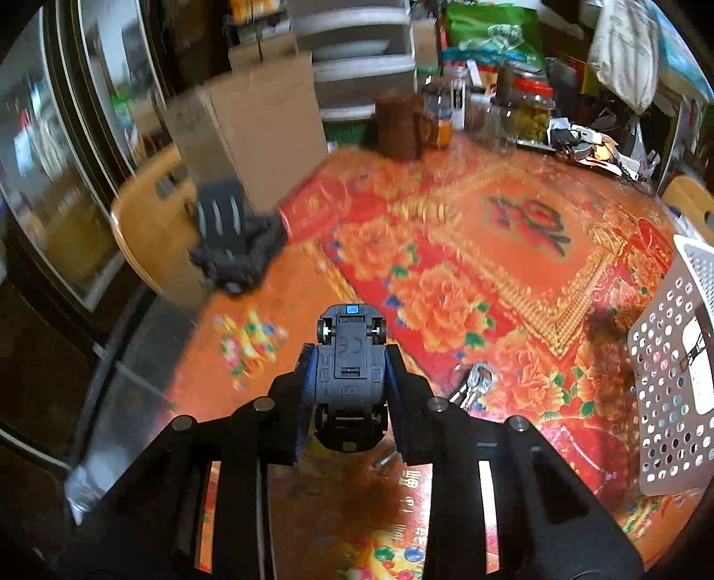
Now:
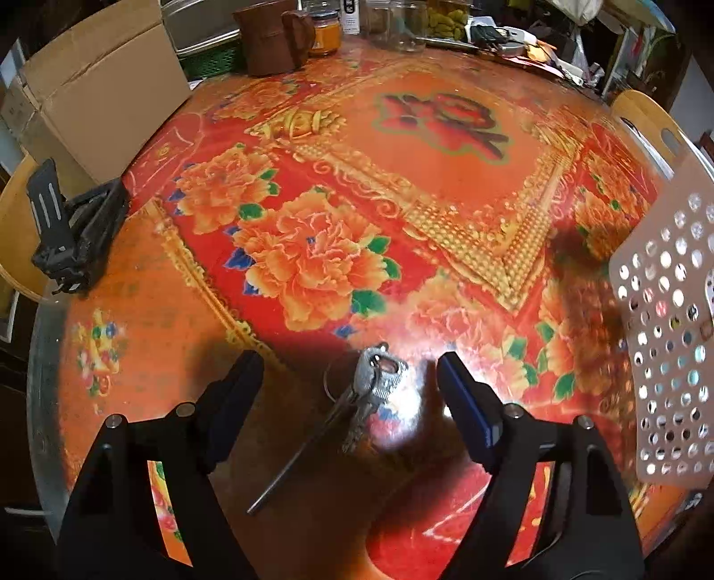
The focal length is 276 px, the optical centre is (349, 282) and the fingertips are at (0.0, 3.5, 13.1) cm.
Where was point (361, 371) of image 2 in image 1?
[472, 374]
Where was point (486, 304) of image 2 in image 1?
[542, 350]
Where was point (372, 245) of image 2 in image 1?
[479, 307]
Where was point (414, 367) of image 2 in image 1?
[498, 380]
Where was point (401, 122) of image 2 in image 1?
[499, 223]
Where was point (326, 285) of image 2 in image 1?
[451, 326]
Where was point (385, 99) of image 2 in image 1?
[488, 201]
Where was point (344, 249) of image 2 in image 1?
[462, 307]
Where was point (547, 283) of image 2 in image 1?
[582, 342]
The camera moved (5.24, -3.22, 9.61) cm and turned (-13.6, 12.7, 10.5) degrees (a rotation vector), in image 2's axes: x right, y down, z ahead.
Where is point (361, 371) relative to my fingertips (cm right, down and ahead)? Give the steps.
In image 1: (472, 374)
Lens distortion: too large to triangulate
Estimated depth ≈ 12.2 cm
Right of the camera ≈ 0.5 cm
Down from the camera ≈ 4.1 cm
Offset = (right, down, depth) - fingertips = (0.5, 4.1, 12.2) - (0.0, 3.5, 13.1) = (0.5, 0.6, -0.9) cm
Between the fingers? yes
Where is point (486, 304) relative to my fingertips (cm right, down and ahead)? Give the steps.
In image 1: (542, 350)
Lens distortion: too large to triangulate
Estimated depth ≈ 14.9 cm
Right of the camera ≈ 8.1 cm
Down from the camera ≈ 1.3 cm
Offset = (right, down, depth) - fingertips = (8.1, 1.3, 14.9) - (0.0, 3.5, 13.1) = (8.1, -2.2, 1.8) cm
Between the fingers? no
